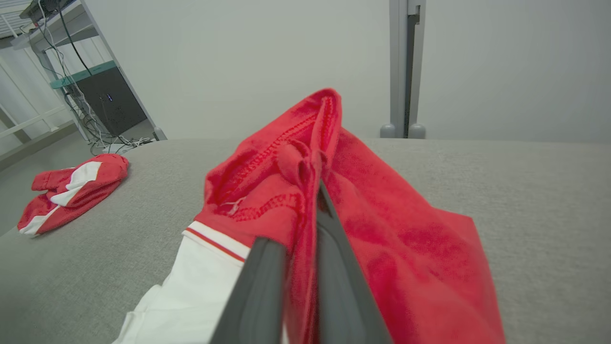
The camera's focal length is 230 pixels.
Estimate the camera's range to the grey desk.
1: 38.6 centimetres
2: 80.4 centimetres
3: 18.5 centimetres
3
